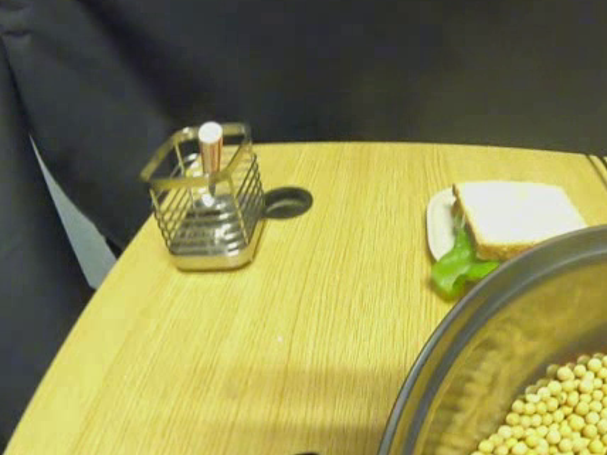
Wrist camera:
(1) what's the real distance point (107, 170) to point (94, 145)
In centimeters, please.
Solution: Roughly 6.2 cm
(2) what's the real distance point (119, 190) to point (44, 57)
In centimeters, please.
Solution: Roughly 30.9 cm
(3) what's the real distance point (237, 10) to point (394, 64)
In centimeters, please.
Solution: Roughly 20.8 cm
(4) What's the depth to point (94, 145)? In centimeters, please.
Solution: Roughly 69.4 cm
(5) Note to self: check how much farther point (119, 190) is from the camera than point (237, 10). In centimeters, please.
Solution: Roughly 26.2 cm
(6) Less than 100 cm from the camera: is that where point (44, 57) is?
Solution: Yes
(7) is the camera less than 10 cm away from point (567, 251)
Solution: No
